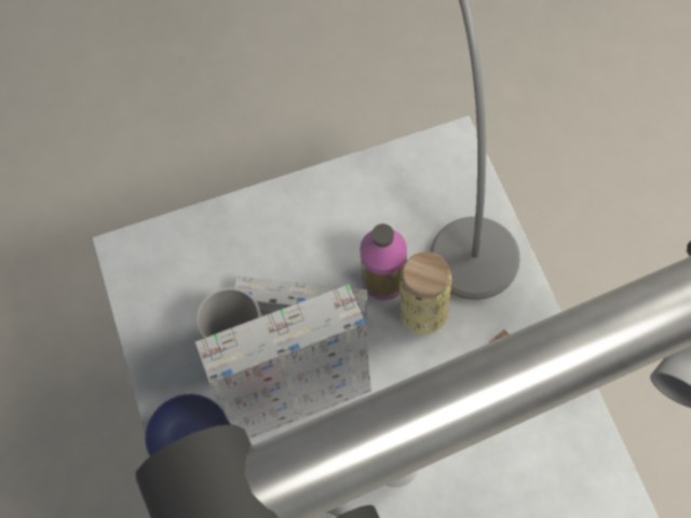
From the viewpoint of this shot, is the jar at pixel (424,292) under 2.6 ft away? No.
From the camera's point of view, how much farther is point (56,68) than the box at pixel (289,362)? 4.2 ft.
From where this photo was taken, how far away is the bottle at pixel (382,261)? 4.7 ft.
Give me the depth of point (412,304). 4.7 ft.
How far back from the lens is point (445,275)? 4.6 ft.
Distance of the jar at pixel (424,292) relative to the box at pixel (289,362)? 0.7 ft.
